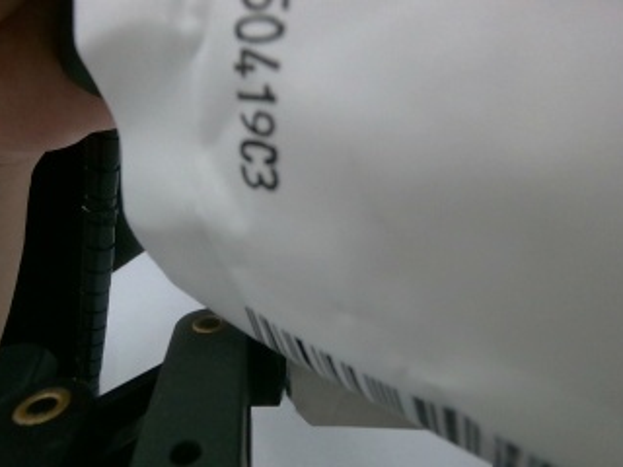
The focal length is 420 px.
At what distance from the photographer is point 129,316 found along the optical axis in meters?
0.332

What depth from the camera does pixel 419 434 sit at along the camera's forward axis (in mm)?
172

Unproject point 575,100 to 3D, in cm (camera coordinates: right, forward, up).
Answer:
(2.5, 4.0, 1.3)

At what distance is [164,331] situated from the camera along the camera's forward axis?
298 mm

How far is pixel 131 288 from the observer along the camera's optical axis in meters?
0.360

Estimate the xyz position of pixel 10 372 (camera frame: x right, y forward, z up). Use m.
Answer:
(-0.209, 0.293, -0.097)

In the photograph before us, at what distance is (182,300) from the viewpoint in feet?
1.032

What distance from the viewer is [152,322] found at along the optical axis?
0.312 metres

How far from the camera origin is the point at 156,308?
321 millimetres

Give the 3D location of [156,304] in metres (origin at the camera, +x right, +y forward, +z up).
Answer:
(-0.119, 0.325, -0.055)

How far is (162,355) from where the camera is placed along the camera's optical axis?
281 millimetres

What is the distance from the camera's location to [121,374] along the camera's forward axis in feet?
0.936
